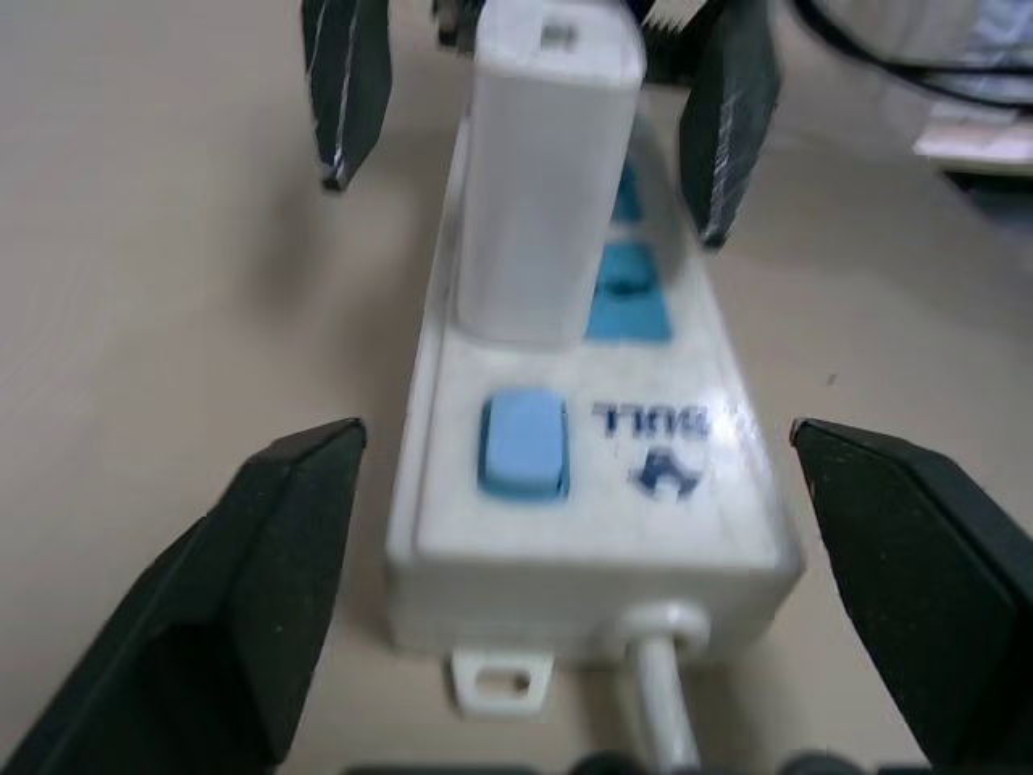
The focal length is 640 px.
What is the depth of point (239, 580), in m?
0.062
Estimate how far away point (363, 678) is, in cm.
10.3
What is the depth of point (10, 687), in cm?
9.6
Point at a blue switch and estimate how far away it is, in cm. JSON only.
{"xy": [522, 467], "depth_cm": 9.2}
